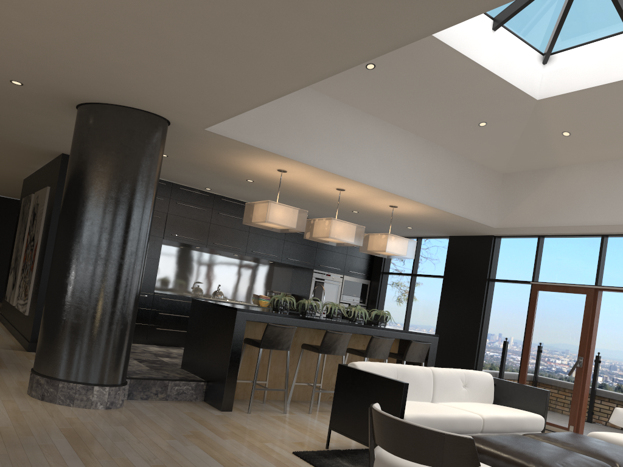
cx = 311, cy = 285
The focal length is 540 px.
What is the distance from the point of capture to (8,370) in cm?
586

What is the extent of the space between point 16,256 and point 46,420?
240 inches

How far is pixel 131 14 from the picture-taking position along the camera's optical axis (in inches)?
123

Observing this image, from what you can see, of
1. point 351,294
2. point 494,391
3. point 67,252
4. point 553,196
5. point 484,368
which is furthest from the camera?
point 351,294

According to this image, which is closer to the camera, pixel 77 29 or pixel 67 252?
pixel 77 29

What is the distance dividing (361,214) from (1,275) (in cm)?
1051

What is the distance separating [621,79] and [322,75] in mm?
3629

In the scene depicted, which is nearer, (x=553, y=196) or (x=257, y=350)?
(x=257, y=350)

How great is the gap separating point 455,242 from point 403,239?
223 cm

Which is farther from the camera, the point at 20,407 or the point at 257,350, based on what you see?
the point at 257,350

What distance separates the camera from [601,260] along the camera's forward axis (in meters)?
7.15

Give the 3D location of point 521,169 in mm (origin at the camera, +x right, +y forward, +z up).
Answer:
(2985, 7626, 1642)

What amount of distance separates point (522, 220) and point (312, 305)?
11.1 feet

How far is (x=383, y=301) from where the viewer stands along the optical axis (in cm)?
1046

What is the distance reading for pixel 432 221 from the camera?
815 centimetres

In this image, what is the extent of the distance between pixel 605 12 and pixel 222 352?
5.13m

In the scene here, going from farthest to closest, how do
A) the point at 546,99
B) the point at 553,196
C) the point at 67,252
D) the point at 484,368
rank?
the point at 484,368 → the point at 553,196 → the point at 546,99 → the point at 67,252

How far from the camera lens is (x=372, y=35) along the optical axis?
116 inches

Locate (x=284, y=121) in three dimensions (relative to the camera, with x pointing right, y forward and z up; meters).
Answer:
(-0.29, 5.71, 1.73)

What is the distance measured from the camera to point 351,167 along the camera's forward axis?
627cm

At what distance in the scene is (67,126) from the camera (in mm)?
5892

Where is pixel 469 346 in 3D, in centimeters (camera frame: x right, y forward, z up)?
(253, 856, -99)

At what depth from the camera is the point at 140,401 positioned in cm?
537
